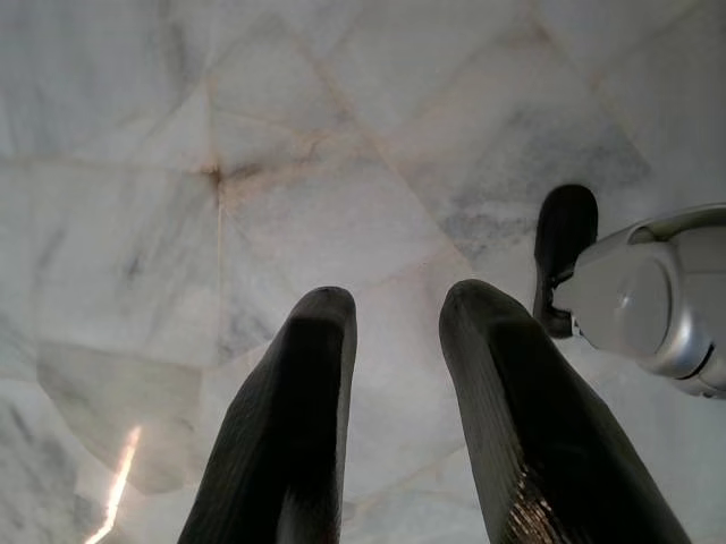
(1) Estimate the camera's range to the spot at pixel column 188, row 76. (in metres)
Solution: Approx. 0.688 metres.
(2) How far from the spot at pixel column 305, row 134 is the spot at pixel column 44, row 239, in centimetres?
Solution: Approx. 52.8 centimetres.
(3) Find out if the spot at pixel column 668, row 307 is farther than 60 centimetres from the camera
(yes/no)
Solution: No.
